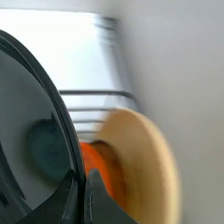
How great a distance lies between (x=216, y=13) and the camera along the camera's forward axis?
391 mm

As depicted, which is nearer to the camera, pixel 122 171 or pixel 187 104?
pixel 122 171

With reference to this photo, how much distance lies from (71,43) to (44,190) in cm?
44.0

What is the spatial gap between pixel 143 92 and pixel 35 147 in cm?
41.2

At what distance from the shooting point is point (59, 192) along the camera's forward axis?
0.104 m

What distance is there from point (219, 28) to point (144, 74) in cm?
19.1

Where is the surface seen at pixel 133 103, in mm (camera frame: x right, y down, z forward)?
(40, -15, 545)

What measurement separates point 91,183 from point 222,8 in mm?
342

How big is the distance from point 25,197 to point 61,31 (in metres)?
0.449

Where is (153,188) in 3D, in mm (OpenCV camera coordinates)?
(40, 74, 277)

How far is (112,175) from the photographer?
0.308m

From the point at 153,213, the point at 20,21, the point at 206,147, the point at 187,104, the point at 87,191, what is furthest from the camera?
the point at 20,21

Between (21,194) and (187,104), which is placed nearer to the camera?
(21,194)

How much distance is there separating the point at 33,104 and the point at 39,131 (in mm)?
16

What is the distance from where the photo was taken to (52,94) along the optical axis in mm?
130

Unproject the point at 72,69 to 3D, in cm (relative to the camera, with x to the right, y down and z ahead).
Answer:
(-7.4, -7.8, 53.7)

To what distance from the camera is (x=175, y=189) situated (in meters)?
0.263

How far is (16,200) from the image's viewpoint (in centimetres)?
18.1

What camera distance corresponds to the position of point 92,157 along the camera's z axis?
323 millimetres

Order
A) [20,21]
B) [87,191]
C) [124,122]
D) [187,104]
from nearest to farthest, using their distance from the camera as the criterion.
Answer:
[87,191] < [124,122] < [187,104] < [20,21]

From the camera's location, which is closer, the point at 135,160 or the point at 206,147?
the point at 135,160

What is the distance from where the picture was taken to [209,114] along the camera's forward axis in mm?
411

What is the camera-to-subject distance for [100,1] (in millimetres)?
599
